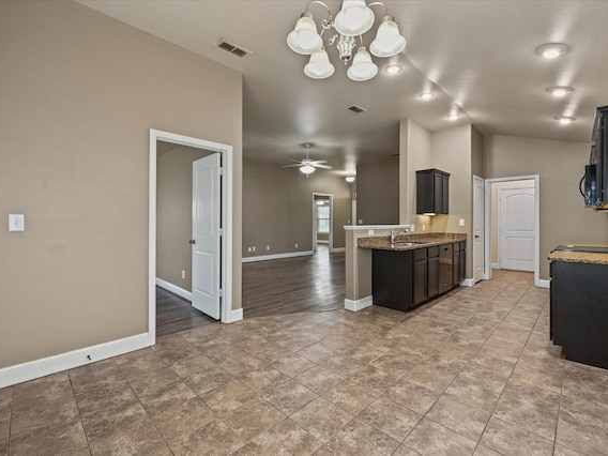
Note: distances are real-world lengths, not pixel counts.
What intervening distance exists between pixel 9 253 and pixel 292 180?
27.3 ft

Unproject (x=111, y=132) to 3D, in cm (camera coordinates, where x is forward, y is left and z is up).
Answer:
(285, 175, 88)

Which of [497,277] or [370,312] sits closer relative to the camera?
[370,312]

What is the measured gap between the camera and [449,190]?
232 inches

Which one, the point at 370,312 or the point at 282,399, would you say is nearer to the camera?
the point at 282,399

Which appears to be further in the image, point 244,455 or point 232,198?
point 232,198

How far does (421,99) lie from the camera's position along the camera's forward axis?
4432mm

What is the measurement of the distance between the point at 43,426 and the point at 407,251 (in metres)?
3.80

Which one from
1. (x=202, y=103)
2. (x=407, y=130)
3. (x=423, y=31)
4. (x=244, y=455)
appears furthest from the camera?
(x=407, y=130)

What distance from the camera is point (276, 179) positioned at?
9.85m

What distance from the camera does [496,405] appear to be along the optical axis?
2055 millimetres

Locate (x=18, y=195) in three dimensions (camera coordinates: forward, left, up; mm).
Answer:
(2427, 2205, 252)

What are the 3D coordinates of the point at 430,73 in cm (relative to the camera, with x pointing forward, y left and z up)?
(356, -149, 181)

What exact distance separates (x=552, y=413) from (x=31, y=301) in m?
3.87

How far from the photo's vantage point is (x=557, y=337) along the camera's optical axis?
2.80 m

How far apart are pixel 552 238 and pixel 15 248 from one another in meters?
7.58

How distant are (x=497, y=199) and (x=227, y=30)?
25.0 feet

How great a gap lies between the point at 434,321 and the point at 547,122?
3.64 meters

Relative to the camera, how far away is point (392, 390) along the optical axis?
2.25 m

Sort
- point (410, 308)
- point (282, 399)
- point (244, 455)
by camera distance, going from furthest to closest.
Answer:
point (410, 308) > point (282, 399) > point (244, 455)

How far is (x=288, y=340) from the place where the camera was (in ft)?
10.5

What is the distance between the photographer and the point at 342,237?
12.0 metres

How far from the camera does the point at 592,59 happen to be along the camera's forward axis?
2718 mm
